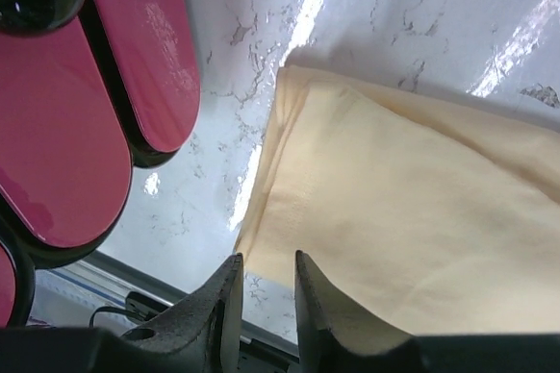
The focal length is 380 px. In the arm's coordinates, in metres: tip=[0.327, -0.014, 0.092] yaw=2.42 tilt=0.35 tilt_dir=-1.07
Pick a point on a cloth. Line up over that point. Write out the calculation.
Cloth: pixel (432, 206)
Spot straight below the gripper: (313, 159)
Offset right in the picture ~ 0.066 m
Offset up in the picture ~ -0.017 m
Picture right, in the arm's axes = (cos(yaw), sin(yaw)) = (cos(2.42), sin(2.42)) = (-0.751, 0.661)
Picture up, in the arm's axes = (-sin(yaw), cos(yaw)) = (-0.661, -0.751)
Move = offset right * picture right + offset up * picture up = 0.066 * (-0.751, 0.661) + (-0.017) * (-0.661, -0.751) = (-0.038, 0.056) m
Goal = tip + move = (0.327, -0.014) + (-0.038, 0.056) = (0.289, 0.042) m
Length of the move = sqrt((-0.038)**2 + 0.056**2) = 0.068 m
Already lined up (within 0.02 m)? 0.068 >= 0.02, so no
